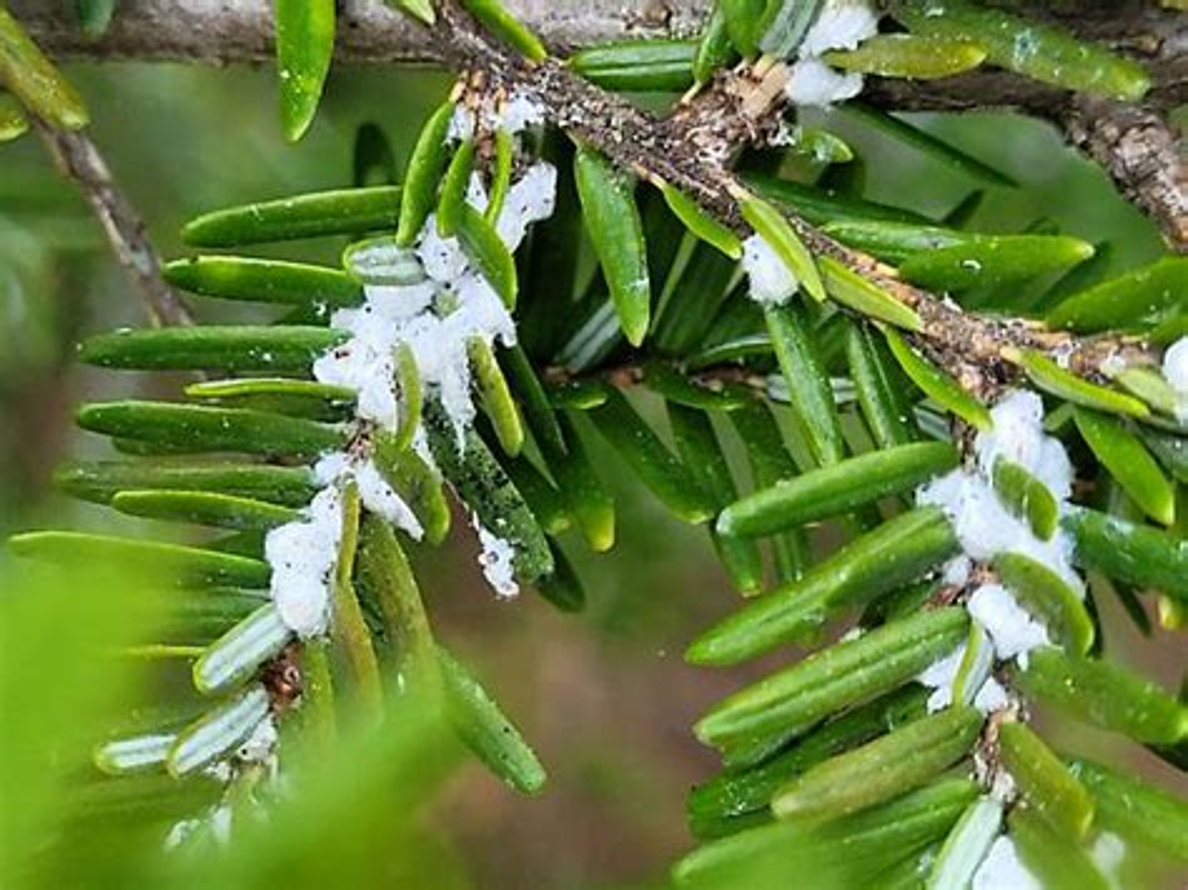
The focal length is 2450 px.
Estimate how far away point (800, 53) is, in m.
0.12
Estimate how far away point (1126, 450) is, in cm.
11.2
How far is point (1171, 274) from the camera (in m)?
0.11
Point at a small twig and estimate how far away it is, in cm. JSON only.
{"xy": [116, 221], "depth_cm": 14.4}
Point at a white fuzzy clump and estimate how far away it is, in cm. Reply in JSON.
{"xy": [437, 364], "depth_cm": 11.8}
